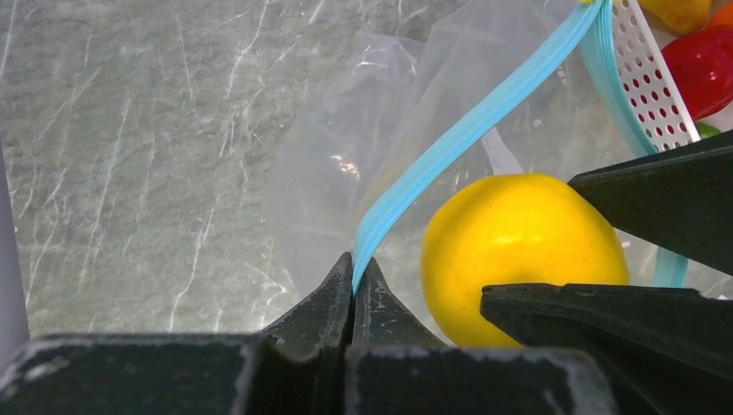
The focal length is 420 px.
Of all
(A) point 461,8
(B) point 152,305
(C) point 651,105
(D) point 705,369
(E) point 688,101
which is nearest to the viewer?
(D) point 705,369

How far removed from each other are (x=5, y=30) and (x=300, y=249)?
0.347 meters

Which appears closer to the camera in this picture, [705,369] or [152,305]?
[705,369]

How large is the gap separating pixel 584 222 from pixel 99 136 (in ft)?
1.415

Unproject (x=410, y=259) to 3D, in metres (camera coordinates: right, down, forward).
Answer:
(0.043, 0.050, 0.399)

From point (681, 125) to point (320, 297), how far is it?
337 millimetres

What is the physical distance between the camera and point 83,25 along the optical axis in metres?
0.403

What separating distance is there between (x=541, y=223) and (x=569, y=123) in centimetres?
29.3

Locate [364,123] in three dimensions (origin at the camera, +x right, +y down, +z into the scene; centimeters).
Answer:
(-0.2, -7.8, 39.4)

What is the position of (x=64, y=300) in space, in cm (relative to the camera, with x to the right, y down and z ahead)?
(-29.8, 9.2, 41.9)

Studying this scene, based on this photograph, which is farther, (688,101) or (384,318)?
(688,101)

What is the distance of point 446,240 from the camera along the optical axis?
0.146 m

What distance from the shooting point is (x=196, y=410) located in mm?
31

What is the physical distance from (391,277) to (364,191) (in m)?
0.086

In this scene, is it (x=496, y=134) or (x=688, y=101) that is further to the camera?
(x=496, y=134)

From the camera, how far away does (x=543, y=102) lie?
0.385 m

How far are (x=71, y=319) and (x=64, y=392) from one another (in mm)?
482

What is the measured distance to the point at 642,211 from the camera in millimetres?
139

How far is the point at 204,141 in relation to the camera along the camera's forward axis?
40.3 cm

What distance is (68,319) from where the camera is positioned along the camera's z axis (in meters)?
0.420

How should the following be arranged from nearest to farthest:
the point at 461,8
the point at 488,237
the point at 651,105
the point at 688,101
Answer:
the point at 488,237 < the point at 688,101 < the point at 651,105 < the point at 461,8

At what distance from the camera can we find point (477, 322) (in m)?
0.139

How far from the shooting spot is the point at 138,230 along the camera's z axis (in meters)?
0.411
